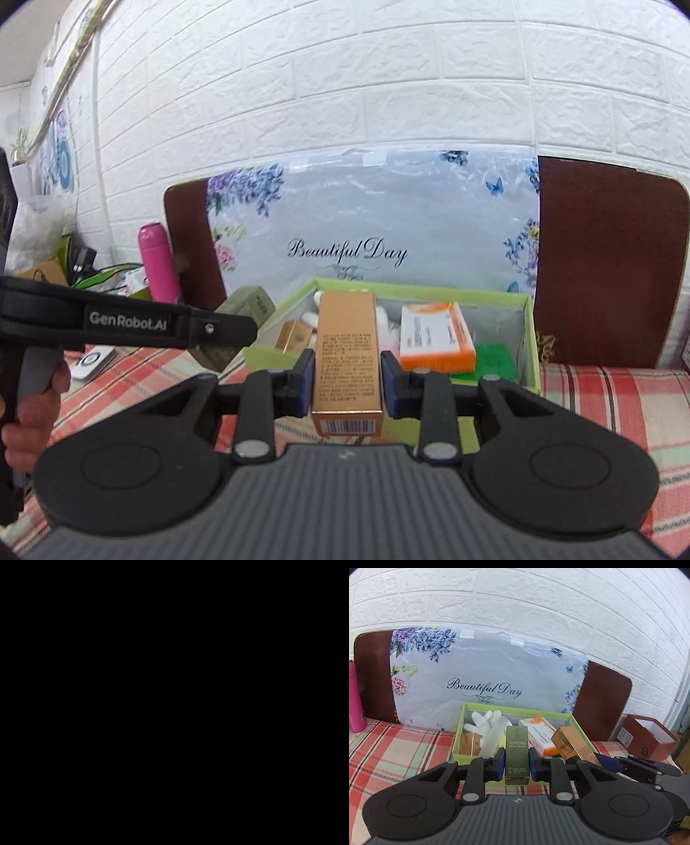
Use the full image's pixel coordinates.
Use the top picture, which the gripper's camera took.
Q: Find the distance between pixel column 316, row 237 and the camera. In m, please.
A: 0.424 metres
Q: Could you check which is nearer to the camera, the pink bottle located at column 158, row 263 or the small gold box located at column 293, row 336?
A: The small gold box
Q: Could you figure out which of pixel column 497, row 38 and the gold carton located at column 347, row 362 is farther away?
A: Pixel column 497, row 38
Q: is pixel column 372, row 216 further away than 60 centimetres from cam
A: No
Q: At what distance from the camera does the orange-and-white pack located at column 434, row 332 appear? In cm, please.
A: 29.5 centimetres
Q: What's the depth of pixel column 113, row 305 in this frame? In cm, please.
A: 9.2 centimetres
